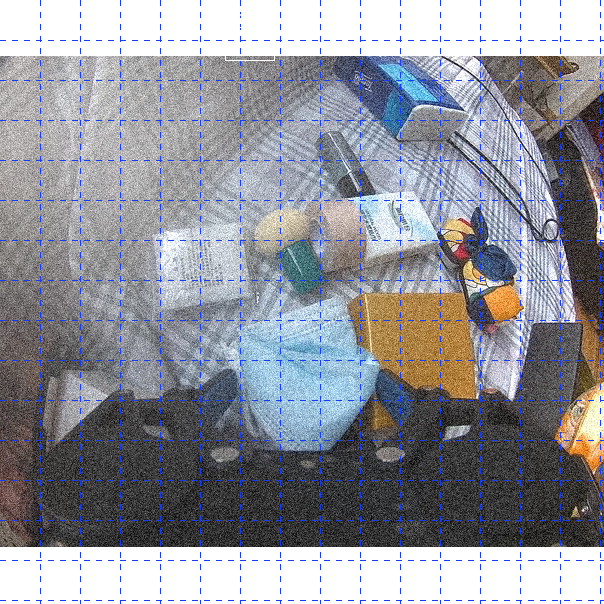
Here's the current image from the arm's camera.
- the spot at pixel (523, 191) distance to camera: 30.9 cm
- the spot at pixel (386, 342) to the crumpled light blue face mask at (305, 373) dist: 5.4 cm
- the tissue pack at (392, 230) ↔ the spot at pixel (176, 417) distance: 17.6 cm
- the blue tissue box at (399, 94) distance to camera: 21.8 cm
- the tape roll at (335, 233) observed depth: 16.1 cm
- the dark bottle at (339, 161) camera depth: 20.4 cm
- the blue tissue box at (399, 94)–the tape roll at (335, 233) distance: 19.8 cm
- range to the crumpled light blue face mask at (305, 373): 13.6 cm
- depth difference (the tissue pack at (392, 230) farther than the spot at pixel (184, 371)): 2.8 cm
